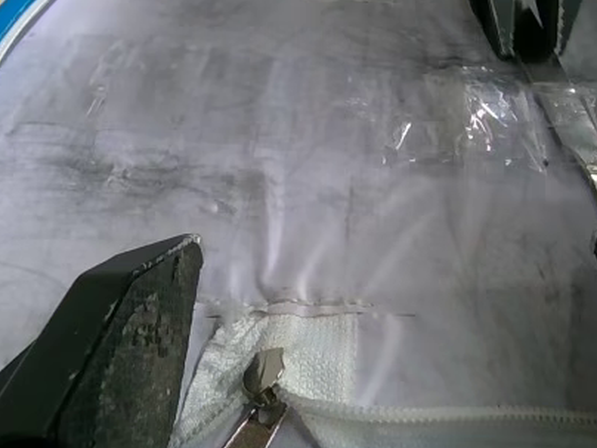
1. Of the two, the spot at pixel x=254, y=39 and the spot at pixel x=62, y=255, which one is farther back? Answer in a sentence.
For the spot at pixel x=254, y=39 versus the spot at pixel x=62, y=255, the deeper object is the spot at pixel x=254, y=39.
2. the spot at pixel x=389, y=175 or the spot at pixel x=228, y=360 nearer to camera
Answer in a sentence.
Of the spot at pixel x=389, y=175 and the spot at pixel x=228, y=360, nearest the camera position is the spot at pixel x=228, y=360.
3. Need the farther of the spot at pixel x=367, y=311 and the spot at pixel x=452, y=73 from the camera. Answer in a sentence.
Of the spot at pixel x=367, y=311 and the spot at pixel x=452, y=73, the one farther from the camera is the spot at pixel x=452, y=73.
